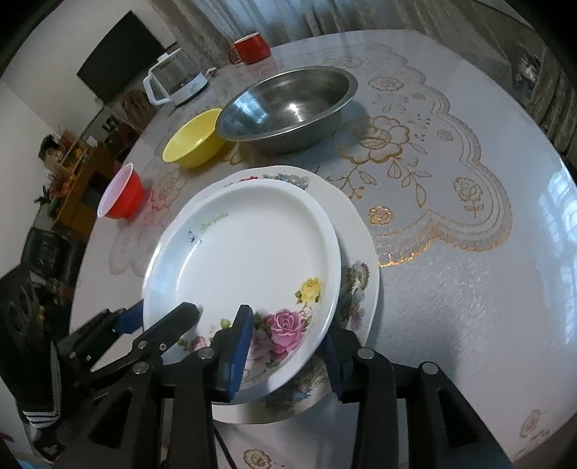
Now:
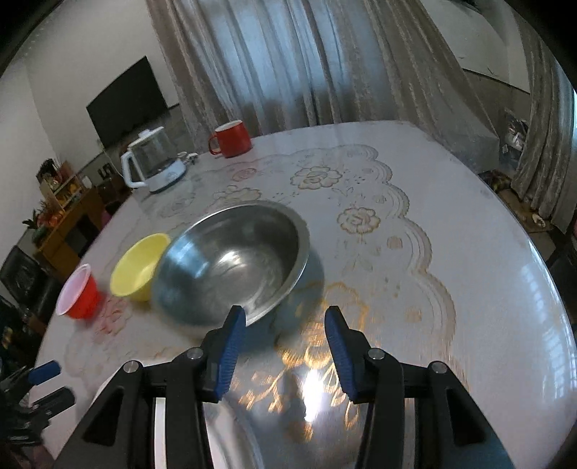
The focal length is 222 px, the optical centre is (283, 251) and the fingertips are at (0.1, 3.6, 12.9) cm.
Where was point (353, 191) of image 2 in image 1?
[377, 69]
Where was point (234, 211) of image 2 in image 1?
[291, 74]
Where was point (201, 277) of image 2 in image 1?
[263, 123]
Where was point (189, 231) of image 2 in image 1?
[251, 89]
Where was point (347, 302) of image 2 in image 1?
[392, 126]
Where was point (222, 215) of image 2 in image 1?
[281, 77]
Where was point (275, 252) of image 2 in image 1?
[327, 102]
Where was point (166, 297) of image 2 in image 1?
[237, 127]
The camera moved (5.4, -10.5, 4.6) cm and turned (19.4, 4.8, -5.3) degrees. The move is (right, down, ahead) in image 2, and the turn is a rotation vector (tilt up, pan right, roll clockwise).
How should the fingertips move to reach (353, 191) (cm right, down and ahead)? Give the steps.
In image 1: (377, 69)
Lens distortion: too large to triangulate
Depth by eye ≈ 32.3 cm
Right of the camera ≈ 10.9 cm
Down from the camera ≈ -9.4 cm
Offset = (right, down, depth) - fingertips = (10.9, -9.4, 32.3) - (0.1, 3.6, 12.9) = (10.8, -13.0, 19.4) cm
Between the fingers? no
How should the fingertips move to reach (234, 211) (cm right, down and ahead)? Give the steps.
In image 1: (291, 74)
Lens distortion: too large to triangulate
Depth by eye ≈ 26.4 cm
Right of the camera ≈ -6.0 cm
Down from the camera ≈ -5.0 cm
Offset = (right, down, depth) - fingertips = (-6.0, -5.0, 26.4) - (0.1, 3.6, 12.9) = (-6.1, -8.6, 13.5) cm
Between the fingers? no
